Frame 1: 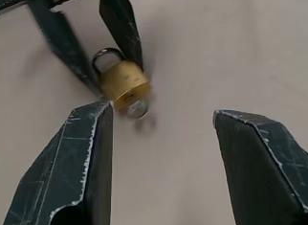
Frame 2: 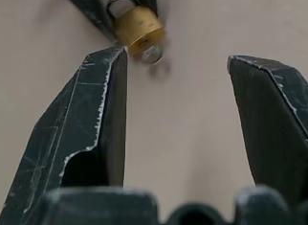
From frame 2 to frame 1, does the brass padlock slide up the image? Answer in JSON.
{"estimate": "no"}
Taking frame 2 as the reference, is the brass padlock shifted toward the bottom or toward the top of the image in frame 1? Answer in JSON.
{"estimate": "toward the bottom"}
